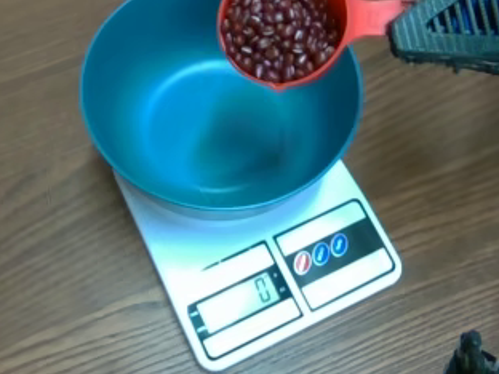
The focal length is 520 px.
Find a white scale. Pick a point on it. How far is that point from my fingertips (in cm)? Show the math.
Where the fingertips would meet: at (196, 370), depth ≈ 9.5 cm
White scale: at (261, 272), depth ≈ 34.5 cm
Forward = object depth - fingertip depth = 34.5 - 9.5 = 25.0 cm
Right of the fingertips ≈ 4.0 cm
Down from the fingertips ≈ 2.3 cm
Straight-line distance = √(forward² + right² + down²) = √(25.0² + 4.0² + 2.3²) = 25.4 cm
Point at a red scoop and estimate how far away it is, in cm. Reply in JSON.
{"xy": [365, 16], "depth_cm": 24.0}
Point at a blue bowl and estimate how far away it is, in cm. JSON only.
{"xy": [219, 144], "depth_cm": 36.9}
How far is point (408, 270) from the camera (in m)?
0.365
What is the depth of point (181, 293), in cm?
33.9
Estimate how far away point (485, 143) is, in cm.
40.6
